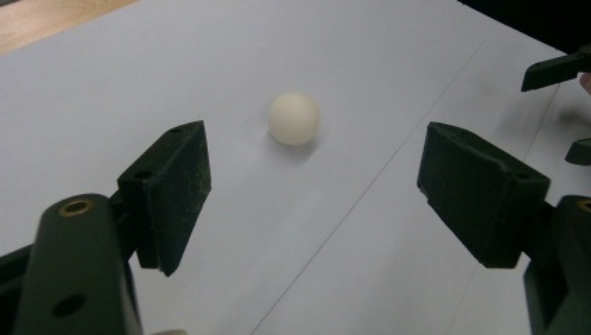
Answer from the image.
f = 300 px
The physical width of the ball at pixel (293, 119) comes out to 3.9 cm.
